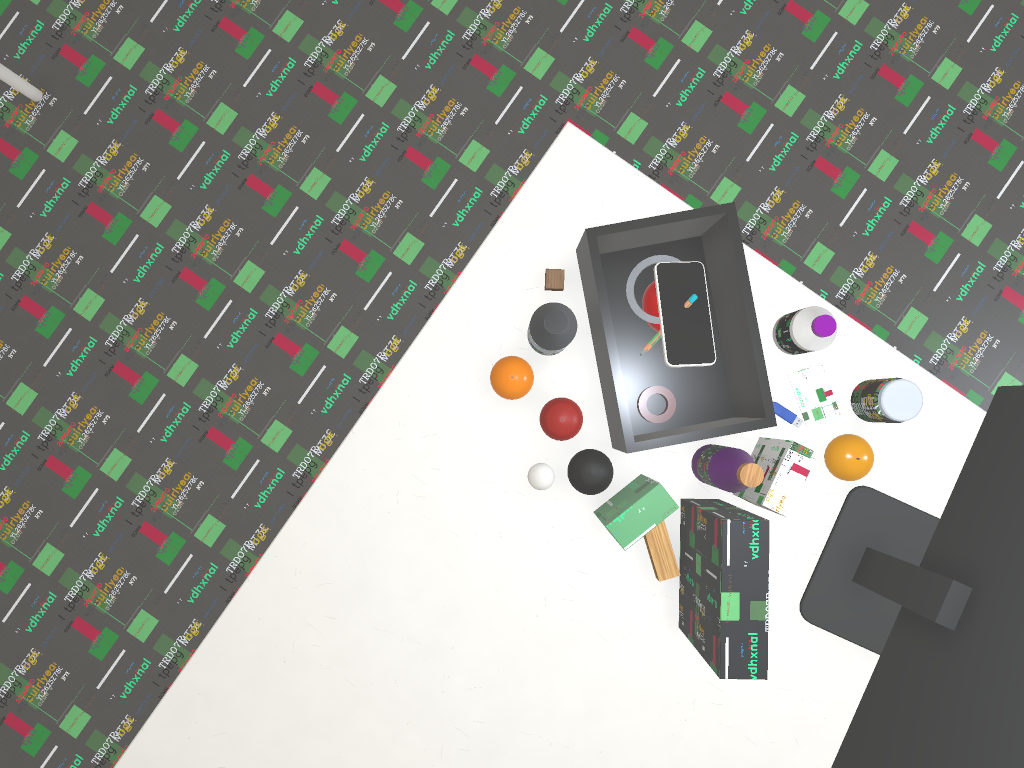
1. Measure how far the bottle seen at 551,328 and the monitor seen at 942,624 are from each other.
0.59 meters.
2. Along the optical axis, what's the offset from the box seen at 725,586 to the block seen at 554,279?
0.25 meters.
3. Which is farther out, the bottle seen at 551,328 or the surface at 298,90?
The surface at 298,90.
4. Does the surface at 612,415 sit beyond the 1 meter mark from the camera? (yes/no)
Yes.
